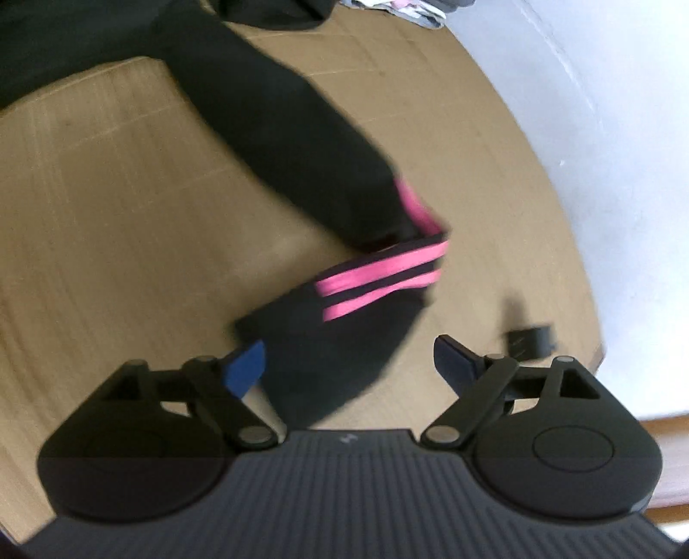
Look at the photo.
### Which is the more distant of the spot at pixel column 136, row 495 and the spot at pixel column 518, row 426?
The spot at pixel column 518, row 426

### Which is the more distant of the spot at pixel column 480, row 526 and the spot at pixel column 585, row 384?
The spot at pixel column 585, row 384

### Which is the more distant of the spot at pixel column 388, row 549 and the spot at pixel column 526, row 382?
The spot at pixel column 526, row 382

